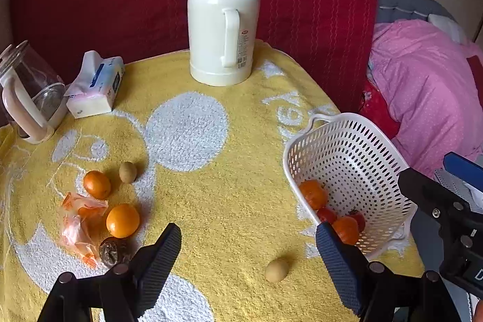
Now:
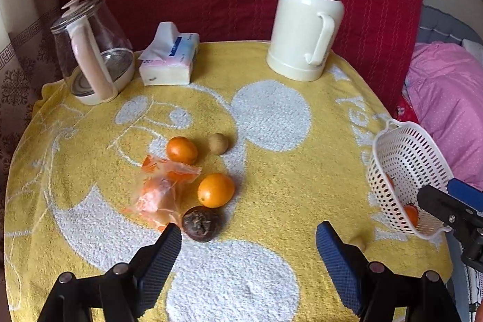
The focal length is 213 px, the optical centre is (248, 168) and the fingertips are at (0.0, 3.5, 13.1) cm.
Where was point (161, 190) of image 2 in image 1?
[74, 226]
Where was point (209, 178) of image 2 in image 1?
[113, 210]
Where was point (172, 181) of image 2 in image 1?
[81, 217]
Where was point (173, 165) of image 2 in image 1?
[86, 200]
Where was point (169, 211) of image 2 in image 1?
[85, 244]
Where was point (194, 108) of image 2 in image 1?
[111, 137]
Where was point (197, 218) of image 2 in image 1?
[106, 249]
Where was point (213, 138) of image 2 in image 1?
[121, 168]
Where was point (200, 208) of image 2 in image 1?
[111, 239]
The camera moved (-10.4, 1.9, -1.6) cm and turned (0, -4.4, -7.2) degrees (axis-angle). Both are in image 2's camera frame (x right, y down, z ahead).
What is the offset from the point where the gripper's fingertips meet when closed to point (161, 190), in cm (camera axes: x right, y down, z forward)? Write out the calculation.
Same point in image 1: (74, 226)
Lens distortion: too large to triangulate
Estimated depth ≈ 21.2 cm
Right of the camera ≈ -9.3 cm
Down from the camera ≈ 2.4 cm
From the fingertips = (right, down, depth) - fingertips = (-9.3, 2.4, 21.2) - (0.0, 3.5, 13.1) = (-9.3, -1.1, 8.1) cm
Between the fingers? no
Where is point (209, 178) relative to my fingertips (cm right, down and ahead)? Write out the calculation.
Same point in image 1: (113, 210)
Lens distortion: too large to triangulate
Estimated depth ≈ 23.8 cm
Right of the camera = (x - centre x) · depth / focal length = (209 - 248) · 23.8 / 213 = -4.4 cm
Down from the camera = (y - centre y) · depth / focal length = (178 - 168) · 23.8 / 213 = 1.1 cm
From the fingertips = (right, down, depth) - fingertips = (-4.4, 1.1, 23.8) - (0.0, 3.5, 13.1) = (-4.4, -2.4, 10.7) cm
Between the fingers? no
